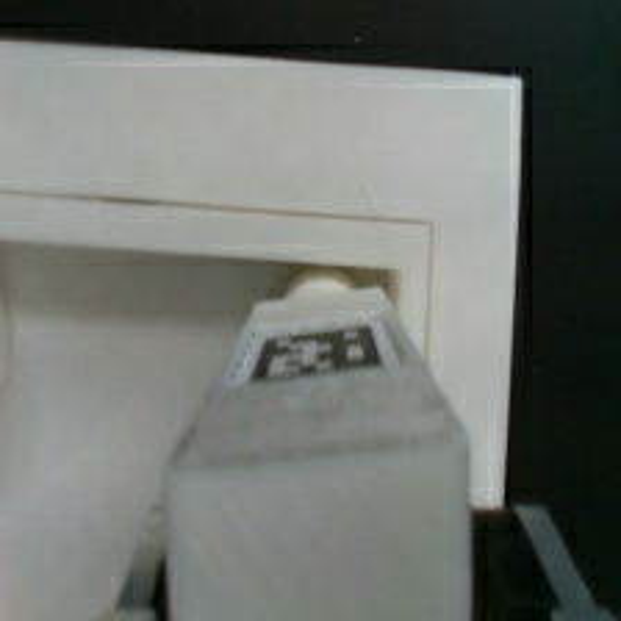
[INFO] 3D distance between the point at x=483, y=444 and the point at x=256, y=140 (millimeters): 71
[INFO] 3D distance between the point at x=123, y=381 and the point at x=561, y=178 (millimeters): 141
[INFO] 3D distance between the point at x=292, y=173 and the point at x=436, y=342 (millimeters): 43
